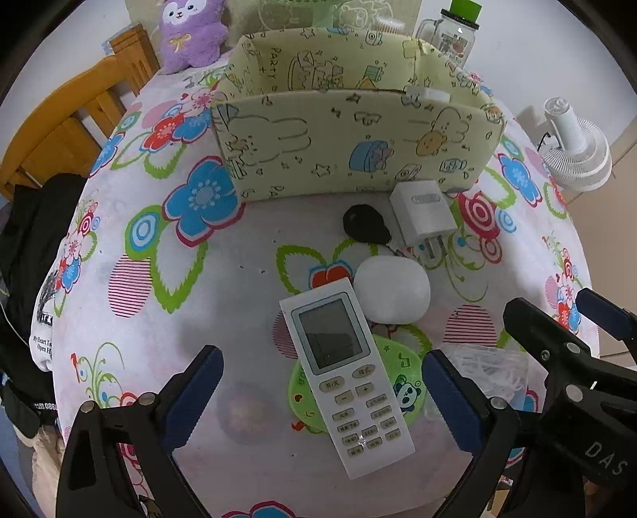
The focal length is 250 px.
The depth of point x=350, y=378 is 0.13 m.
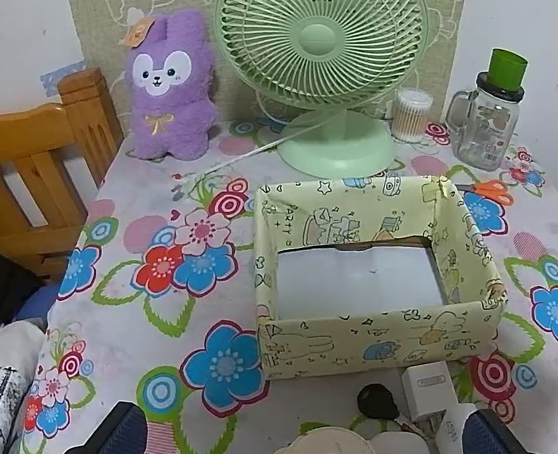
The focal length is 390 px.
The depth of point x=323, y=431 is 0.26 m.
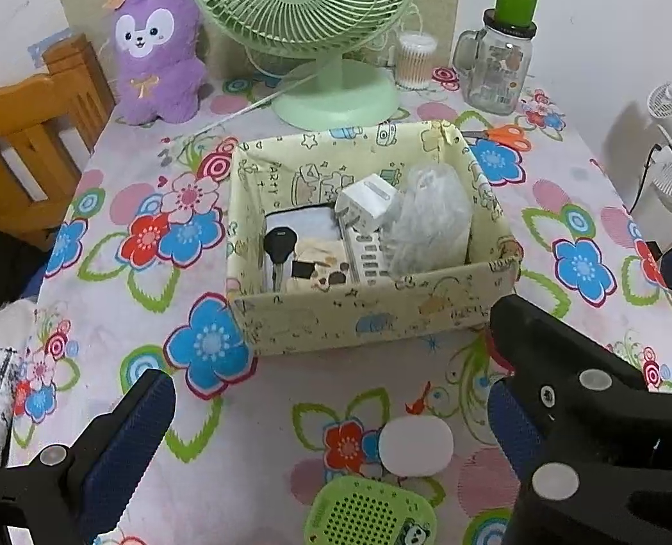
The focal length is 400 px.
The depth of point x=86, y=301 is 0.34 m.
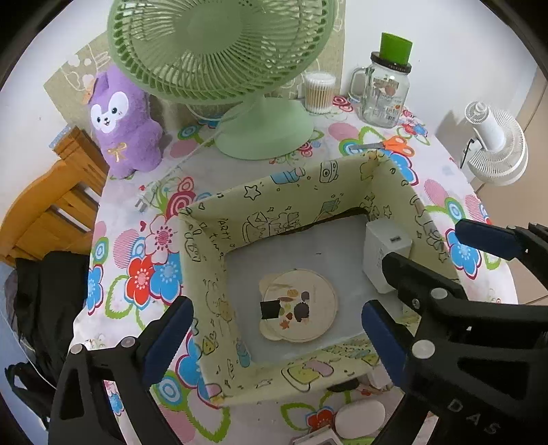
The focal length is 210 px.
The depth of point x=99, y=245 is 0.27 m.
